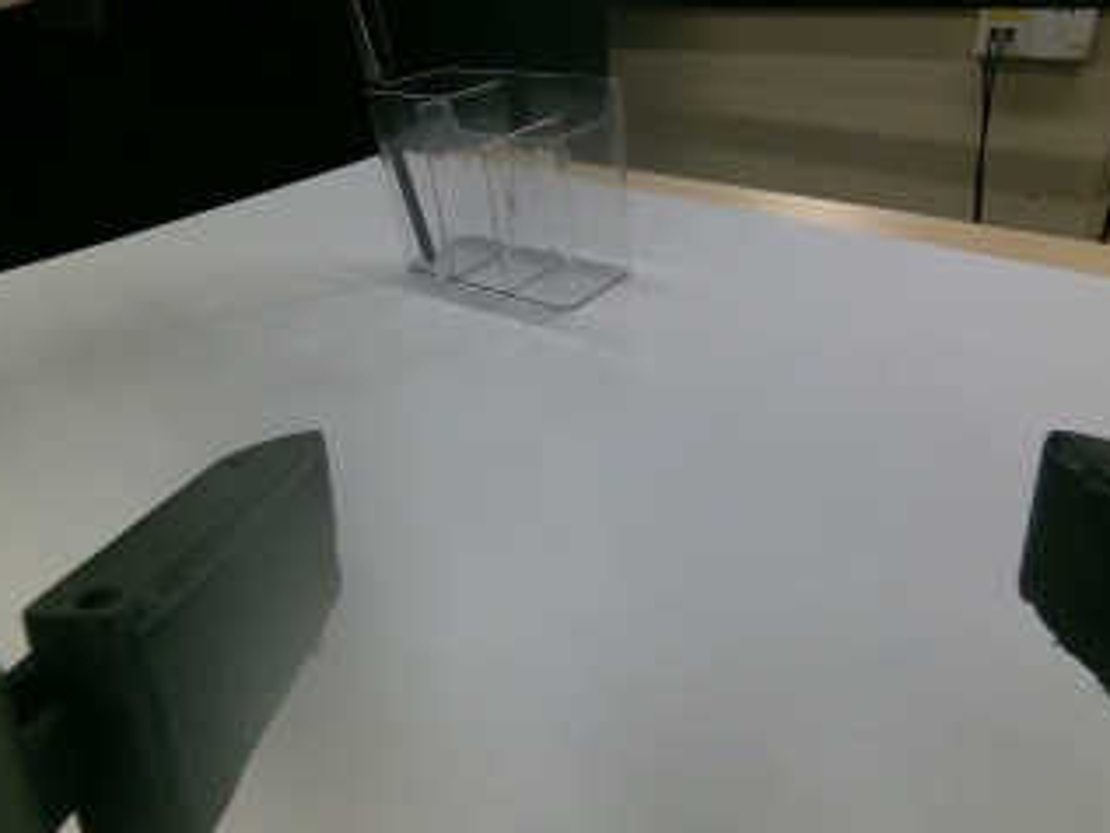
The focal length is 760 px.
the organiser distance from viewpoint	14.2 in
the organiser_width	4.8 in
